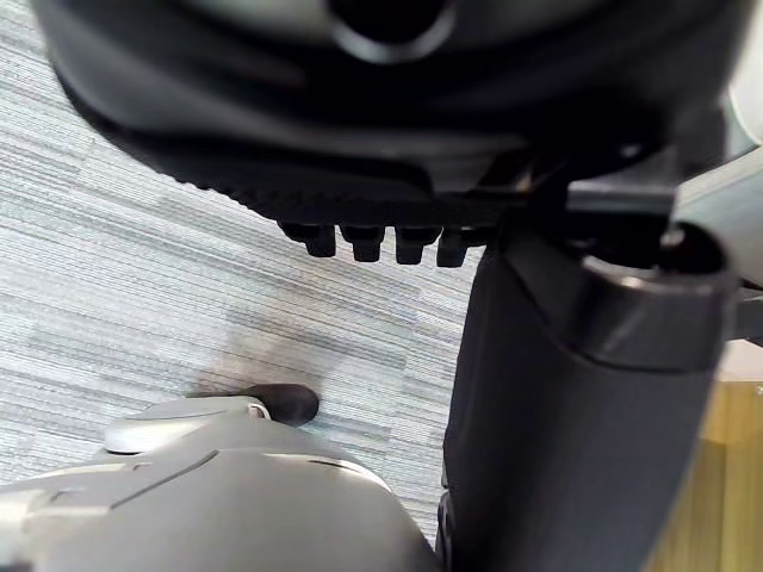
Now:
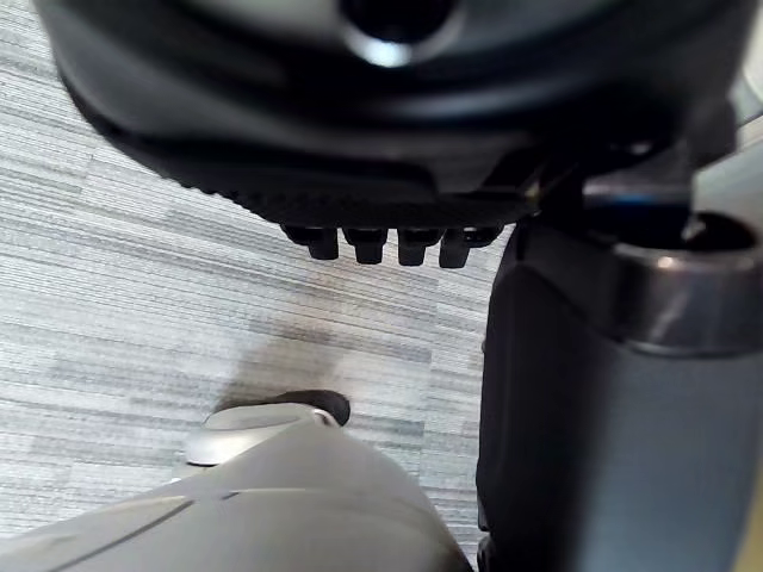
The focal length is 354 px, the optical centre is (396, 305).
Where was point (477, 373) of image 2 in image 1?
[449, 384]
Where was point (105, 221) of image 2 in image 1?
[98, 202]
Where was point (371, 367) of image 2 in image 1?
[343, 368]
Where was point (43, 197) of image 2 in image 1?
[42, 174]
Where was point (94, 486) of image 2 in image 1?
[54, 457]
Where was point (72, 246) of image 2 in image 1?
[64, 223]
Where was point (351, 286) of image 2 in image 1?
[332, 286]
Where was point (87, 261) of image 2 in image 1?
[76, 239]
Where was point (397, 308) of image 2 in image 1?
[376, 312]
